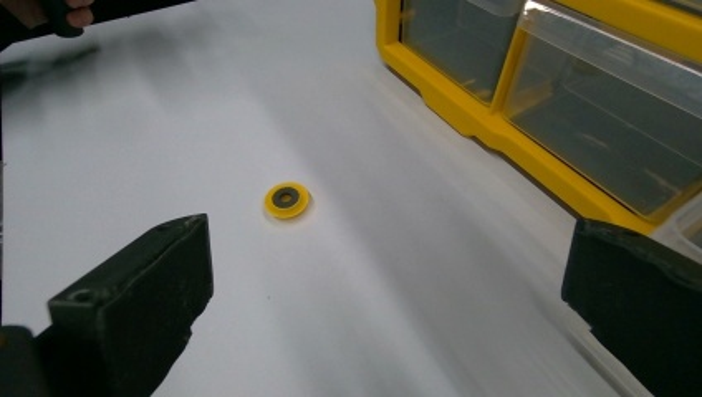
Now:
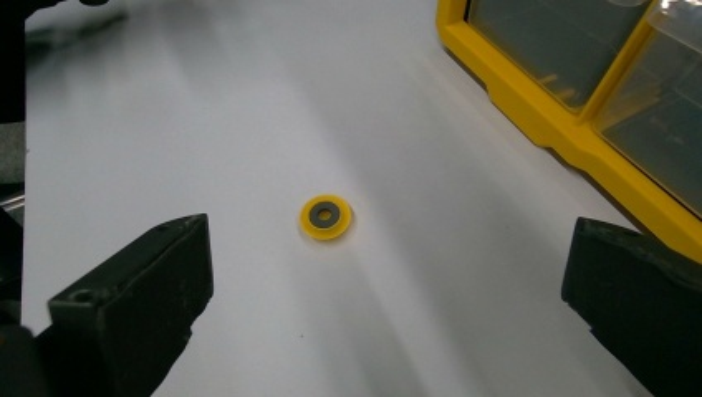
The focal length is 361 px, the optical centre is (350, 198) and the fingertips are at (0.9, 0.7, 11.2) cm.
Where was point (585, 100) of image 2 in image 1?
[492, 93]
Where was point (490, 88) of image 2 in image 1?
[423, 93]
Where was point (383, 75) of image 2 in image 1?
[333, 87]
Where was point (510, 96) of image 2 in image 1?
[439, 98]
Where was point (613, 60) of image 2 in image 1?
[505, 59]
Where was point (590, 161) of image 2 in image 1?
[503, 142]
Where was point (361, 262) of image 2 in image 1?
[320, 237]
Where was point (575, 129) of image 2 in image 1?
[489, 118]
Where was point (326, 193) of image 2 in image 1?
[287, 180]
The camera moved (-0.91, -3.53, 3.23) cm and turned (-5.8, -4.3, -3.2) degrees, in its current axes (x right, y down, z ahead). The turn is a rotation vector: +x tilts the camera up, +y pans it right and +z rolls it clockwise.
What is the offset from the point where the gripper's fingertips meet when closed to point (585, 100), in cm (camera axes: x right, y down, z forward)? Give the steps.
Same point in image 1: (492, 93)
Lens distortion: small
With the camera's turn undone = (492, 93) rotated by (5.8, 4.3, 3.2) degrees = (537, 57)
Disparity in x = 537 - 585 = -48 px
Pixels from centre = 537 - 350 = 187 px
Depth = (focal length · move right - pixels from centre · move ahead) / disparity = (361 · (-0.91) - 187 · 3.23) / (-48) = (-328.51 - 604.01) / (-48) = -932.52 / (-48) = 19.4 cm
Right of the camera = (x - centre x) · depth / focal length = (585 - 350) · 19.4 / 361 = 12.6 cm
Down from the camera = (y - centre y) · depth / focal length = (100 - 198) · 19.4 / 361 = -5.3 cm
Offset = (right, down, depth) - fingertips = (12.6, -5.3, 19.4) - (0.9, 0.7, 11.2) = (11.7, -6.0, 8.2) cm
Is that point where the fingertips would close? no
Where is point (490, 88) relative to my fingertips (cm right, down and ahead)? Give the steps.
Same point in image 1: (423, 93)
Lens distortion: small
With the camera's turn undone = (423, 93) rotated by (5.8, 4.3, 3.2) degrees = (462, 55)
Disparity in y = 55 - 88 = -33 px
Pixels from centre = 55 - 198 = -143 px
Depth = (focal length · move down - pixels from centre · move ahead) / disparity = (361 · (-3.53) - (-143) · 3.23) / (-33) = (-1274.33 - (-461.89)) / (-33) = -812.44 / (-33) = 24.6 cm
Right of the camera = (x - centre x) · depth / focal length = (490 - 350) · 24.6 / 361 = 9.5 cm
Down from the camera = (y - centre y) · depth / focal length = (88 - 198) · 24.6 / 361 = -7.5 cm
Offset = (right, down, depth) - fingertips = (9.5, -7.5, 24.6) - (0.9, 0.7, 11.2) = (8.6, -8.2, 13.4) cm
Is that point where the fingertips would close? no
